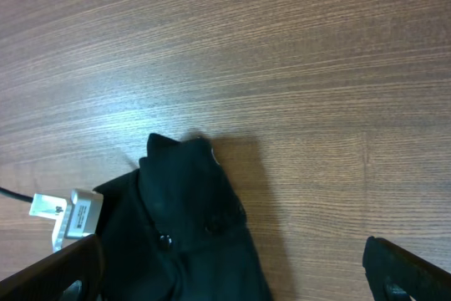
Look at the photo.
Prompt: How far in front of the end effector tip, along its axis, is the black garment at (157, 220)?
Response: 0.151 m

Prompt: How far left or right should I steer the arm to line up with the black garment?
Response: left: 0.086 m

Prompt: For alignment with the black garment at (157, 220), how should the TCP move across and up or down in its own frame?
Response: left: 0.086 m / down: 0.111 m

